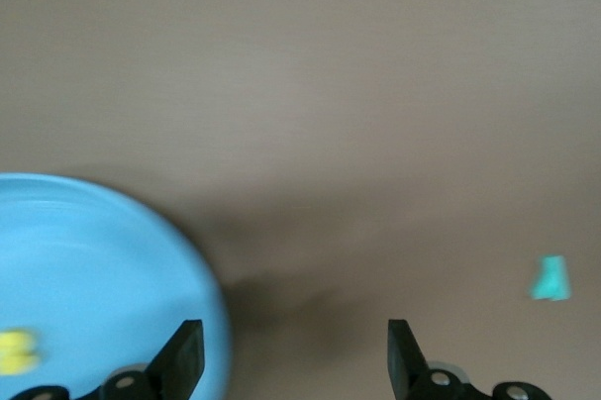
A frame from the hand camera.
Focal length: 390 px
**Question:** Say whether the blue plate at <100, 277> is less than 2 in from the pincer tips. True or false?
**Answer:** False

